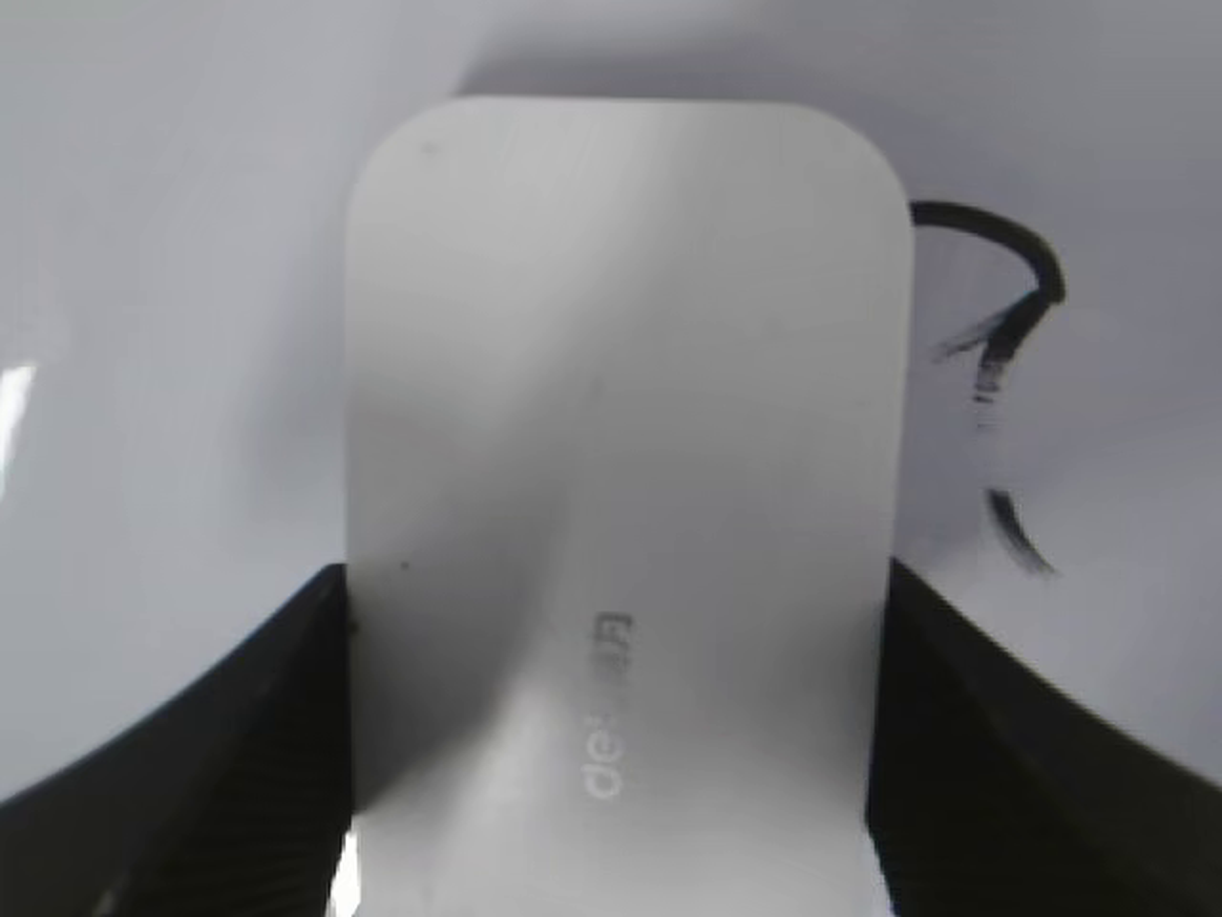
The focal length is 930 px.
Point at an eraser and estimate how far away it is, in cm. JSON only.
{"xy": [623, 346], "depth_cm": 10.5}
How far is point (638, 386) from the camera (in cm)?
10.6
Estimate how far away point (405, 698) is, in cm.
11.2
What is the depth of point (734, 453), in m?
0.106
